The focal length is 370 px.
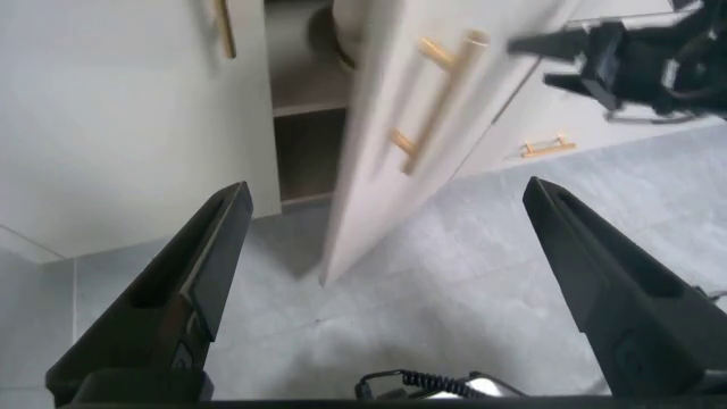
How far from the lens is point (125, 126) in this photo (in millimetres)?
430

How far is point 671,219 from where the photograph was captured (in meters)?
1.114

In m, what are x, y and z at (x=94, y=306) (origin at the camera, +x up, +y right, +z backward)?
(-0.195, -0.537, -0.733)

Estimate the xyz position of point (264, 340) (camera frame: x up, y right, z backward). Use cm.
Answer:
(-27.3, -20.3, -76.7)

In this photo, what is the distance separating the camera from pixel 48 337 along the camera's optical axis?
63.1 cm

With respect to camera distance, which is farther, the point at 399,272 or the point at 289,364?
the point at 399,272

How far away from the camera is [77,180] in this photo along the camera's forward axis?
0.489 m

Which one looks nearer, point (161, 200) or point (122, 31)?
point (122, 31)

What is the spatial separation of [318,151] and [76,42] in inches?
20.51

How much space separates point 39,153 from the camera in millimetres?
428

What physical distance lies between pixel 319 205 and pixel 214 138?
0.433 m

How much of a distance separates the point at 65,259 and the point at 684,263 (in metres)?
1.563

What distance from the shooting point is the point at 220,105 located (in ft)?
1.459

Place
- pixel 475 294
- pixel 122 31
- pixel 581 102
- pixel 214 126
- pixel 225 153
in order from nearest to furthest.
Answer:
pixel 122 31
pixel 214 126
pixel 225 153
pixel 581 102
pixel 475 294

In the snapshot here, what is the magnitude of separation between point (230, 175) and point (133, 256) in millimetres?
375

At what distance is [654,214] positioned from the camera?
1111 millimetres

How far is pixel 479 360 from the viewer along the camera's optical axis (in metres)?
0.810
